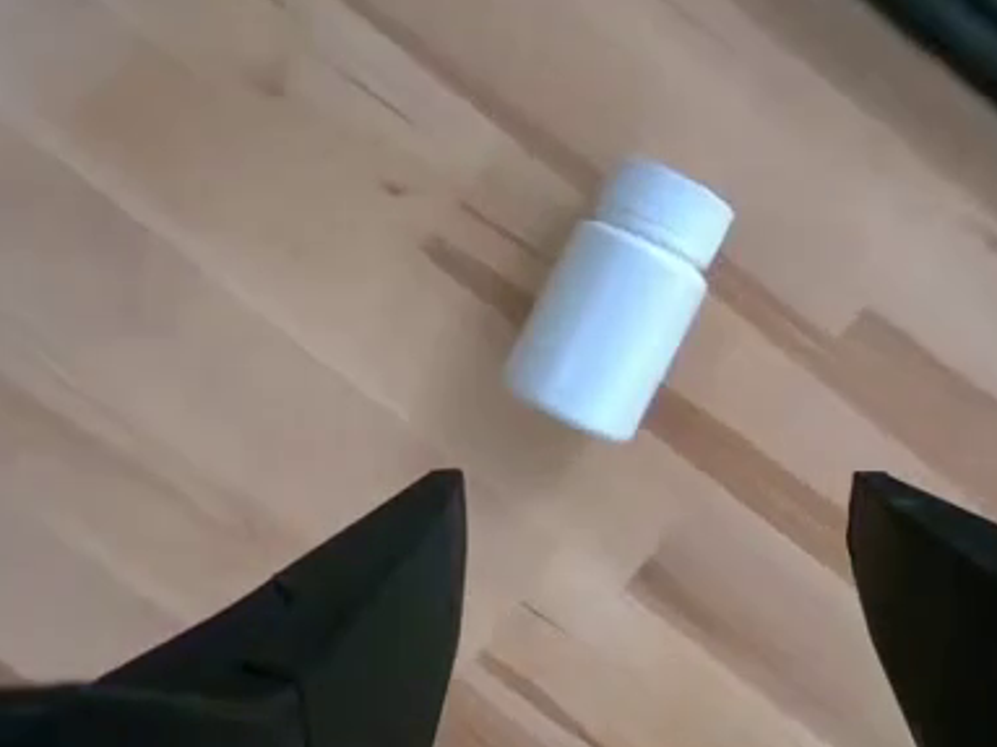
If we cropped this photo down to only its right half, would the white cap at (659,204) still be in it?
Yes.
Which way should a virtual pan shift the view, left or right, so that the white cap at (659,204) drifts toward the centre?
Right.
